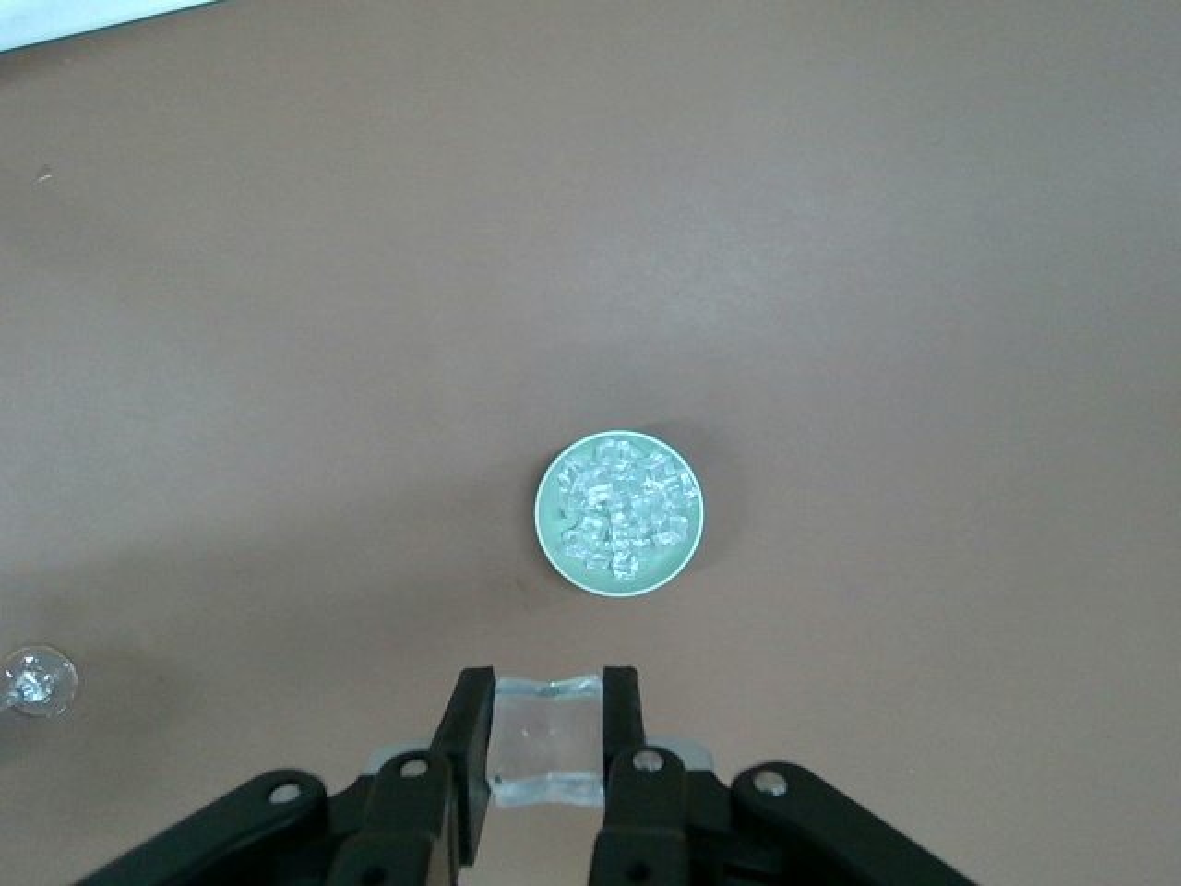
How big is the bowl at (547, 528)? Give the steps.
True size ~ 13.6 cm
Edge pixels: (534, 514), (703, 514)
Size in the image = 703 - 534 = 169 px
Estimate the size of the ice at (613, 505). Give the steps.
True size ~ 11.4 cm
Edge pixels: (558, 485), (689, 534)
Size in the image = sqrt((689 - 558)**2 + (534 - 485)**2) = 140 px
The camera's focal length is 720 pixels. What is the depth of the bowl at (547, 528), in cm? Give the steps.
Depth = focal length * true size / size in the image = 720 * 13.6 / 169 = 57.9 cm
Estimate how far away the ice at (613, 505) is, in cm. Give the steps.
Depth = focal length * true size / size in the image = 720 * 11.4 / 140 = 58.6 cm
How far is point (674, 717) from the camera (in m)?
0.642
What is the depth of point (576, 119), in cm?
58.4
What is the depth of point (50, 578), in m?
0.642
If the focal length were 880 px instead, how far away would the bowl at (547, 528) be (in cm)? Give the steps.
Depth = focal length * true size / size in the image = 880 * 13.6 / 169 = 70.8 cm
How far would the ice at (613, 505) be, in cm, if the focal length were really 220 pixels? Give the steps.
Depth = focal length * true size / size in the image = 220 * 11.4 / 140 = 17.9 cm
